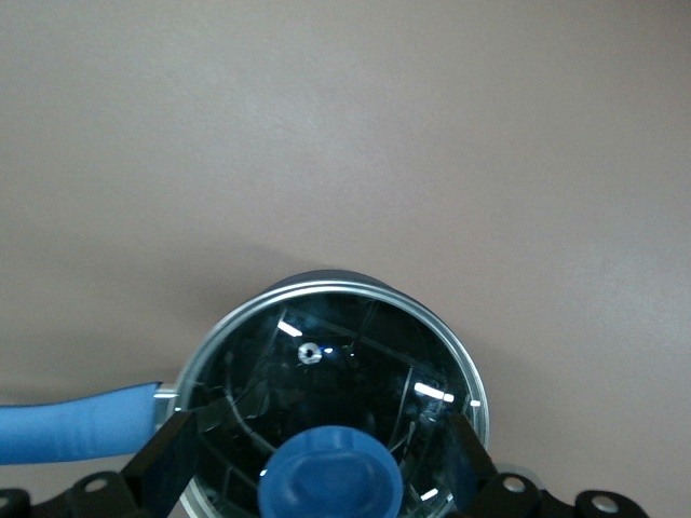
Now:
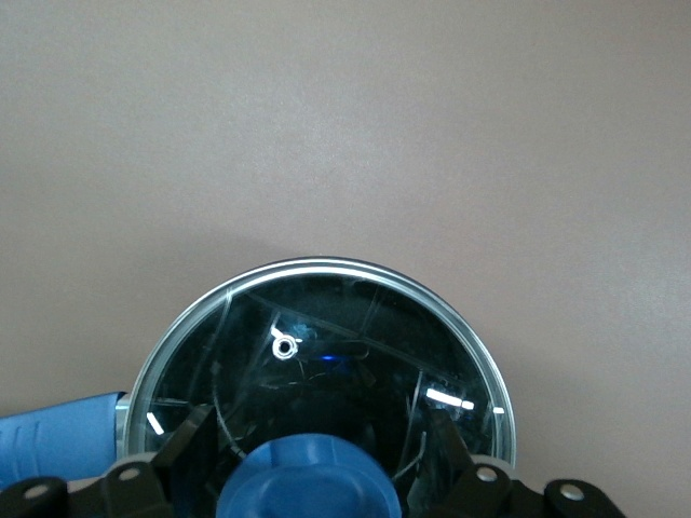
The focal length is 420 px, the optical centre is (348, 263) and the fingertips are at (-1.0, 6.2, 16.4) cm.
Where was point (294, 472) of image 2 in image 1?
[320, 454]
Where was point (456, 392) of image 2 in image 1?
[439, 386]
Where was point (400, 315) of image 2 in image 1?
[398, 324]
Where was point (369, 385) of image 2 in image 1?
[369, 380]
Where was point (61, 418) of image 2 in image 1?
[112, 403]
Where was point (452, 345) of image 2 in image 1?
[440, 349]
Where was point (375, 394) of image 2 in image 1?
[373, 387]
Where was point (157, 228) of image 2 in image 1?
[180, 232]
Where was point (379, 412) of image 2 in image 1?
[377, 403]
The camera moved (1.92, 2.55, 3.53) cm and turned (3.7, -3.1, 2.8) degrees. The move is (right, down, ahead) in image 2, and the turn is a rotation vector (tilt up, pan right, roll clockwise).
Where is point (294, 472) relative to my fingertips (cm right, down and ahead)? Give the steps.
Same point in image 1: (320, 454)
Lens distortion: small
Without the rotation = (320, 454) rotated by (-3.7, 3.1, -2.8) degrees = (353, 488)
Disparity in x = 353 − 294 = 59 px
Pixels from centre = 353 − 348 = 5 px
Depth = (focal length × move right − pixels from centre × move ahead) / disparity = (420 × 1.92 − 5 × 3.53) / 59 = (806.4 − 17.65) / 59 = 788.75 / 59 = 13.4 cm
Right of the camera = (x − centre x) × depth / focal length = (294 − 348) × 13.4 / 420 = -1.7 cm
Down from the camera = (y − centre y) × depth / focal length = (472 − 263) × 13.4 / 420 = 6.7 cm
From the fingertips = (right, down, depth) − fingertips = (-1.7, 6.7, 13.4) − (-1.0, 6.2, 16.4) = (-0.7, 0.5, -3.0) cm
If I closed now, would that point be between the fingertips? maybe
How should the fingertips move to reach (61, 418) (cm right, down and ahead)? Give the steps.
Same point in image 1: (112, 403)
Lens distortion: small
Without the rotation = (112, 403) rotated by (-3.7, 3.1, -2.8) degrees = (143, 440)
Disparity in x = 143 − 61 = 82 px
Pixels from centre = 143 − 348 = -205 px
Depth = (focal length × move right − pixels from centre × move ahead) / disparity = (420 × 1.92 − (-205) × 3.53) / 82 = (806.4 − (-723.65)) / 82 = 1530.05 / 82 = 18.7 cm
Right of the camera ≈ -13.0 cm
Down from the camera ≈ 7.0 cm
From the fingertips = (right, down, depth) − fingertips = (-13.0, 7.0, 18.7) − (-1.0, 6.2, 16.4) = (-12.0, 0.8, 2.3) cm
If I closed now, would that point be between the fingertips? no
